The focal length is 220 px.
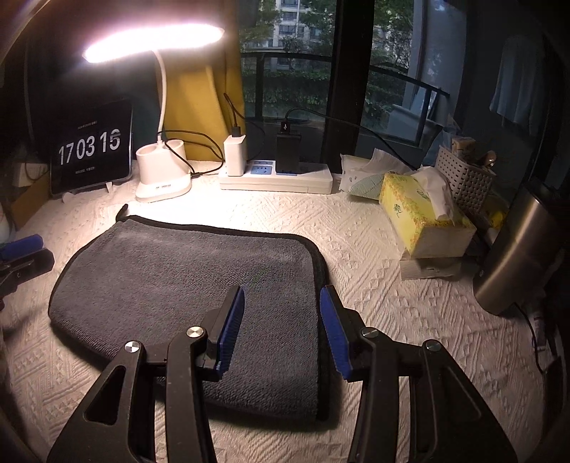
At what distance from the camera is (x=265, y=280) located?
0.666 ft

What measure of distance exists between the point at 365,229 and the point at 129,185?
1.408 feet

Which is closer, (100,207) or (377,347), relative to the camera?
(377,347)

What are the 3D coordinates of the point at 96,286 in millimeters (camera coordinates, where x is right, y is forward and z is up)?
(-200, 168, -58)

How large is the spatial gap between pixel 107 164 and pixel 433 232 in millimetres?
556

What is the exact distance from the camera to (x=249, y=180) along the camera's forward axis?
0.34 meters

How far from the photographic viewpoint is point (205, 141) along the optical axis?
1.194 ft

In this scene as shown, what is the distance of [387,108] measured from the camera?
2.14 meters

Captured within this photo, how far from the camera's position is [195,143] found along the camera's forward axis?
37.0 centimetres

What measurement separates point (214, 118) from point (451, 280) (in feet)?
1.42

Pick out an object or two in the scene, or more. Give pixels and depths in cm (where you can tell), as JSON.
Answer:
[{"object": "steel flask", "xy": [516, 249]}, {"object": "white basket", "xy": [463, 178], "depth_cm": 26.1}, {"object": "yellow tissue box", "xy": [424, 220], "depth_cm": 19.1}]

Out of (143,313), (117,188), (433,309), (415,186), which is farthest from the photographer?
(117,188)

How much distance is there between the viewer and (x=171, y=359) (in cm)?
5.8

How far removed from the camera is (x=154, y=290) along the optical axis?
0.18 metres

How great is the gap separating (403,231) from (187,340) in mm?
247

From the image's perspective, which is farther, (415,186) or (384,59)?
(384,59)

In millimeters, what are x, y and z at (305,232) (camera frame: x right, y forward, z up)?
(30, 280, 1)

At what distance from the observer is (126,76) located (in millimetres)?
277
